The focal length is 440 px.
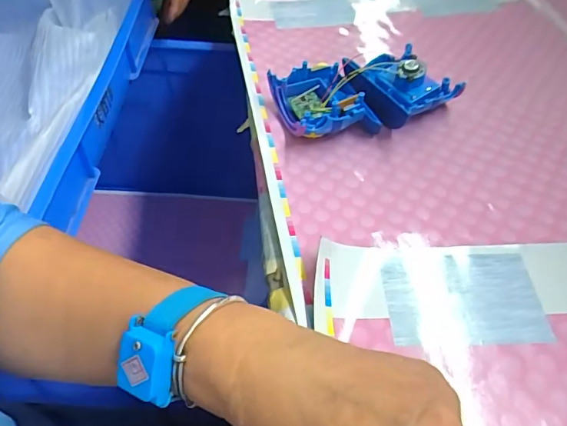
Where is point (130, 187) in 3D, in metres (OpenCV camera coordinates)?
(-0.328, -0.055, 0.954)

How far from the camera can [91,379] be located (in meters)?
0.268

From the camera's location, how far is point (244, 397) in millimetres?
199

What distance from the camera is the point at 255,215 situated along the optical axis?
94.8 cm

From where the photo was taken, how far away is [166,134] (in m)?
0.859

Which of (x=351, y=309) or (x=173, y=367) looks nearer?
(x=173, y=367)

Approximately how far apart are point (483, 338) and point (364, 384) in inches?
5.71

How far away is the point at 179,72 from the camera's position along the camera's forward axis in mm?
752

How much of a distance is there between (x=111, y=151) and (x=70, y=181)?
1.459 feet

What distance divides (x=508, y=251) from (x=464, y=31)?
0.313 metres

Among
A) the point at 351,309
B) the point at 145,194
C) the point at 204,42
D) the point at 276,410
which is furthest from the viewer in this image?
the point at 145,194

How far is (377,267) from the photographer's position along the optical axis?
326mm

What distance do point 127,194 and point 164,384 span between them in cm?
80.4

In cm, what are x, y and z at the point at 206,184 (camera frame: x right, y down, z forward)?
(-16.2, -5.9, 92.9)

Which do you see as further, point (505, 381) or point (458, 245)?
point (458, 245)

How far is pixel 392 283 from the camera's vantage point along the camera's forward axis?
32.0 cm

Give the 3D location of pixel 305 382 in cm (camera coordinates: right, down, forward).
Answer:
(1.0, 7.5, 19.5)

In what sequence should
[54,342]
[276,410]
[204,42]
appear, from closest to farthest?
[276,410], [54,342], [204,42]

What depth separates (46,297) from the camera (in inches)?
9.61

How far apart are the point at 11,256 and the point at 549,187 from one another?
408mm

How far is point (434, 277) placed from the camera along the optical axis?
322 mm

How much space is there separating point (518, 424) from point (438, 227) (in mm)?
145

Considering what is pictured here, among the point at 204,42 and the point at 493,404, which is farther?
the point at 204,42
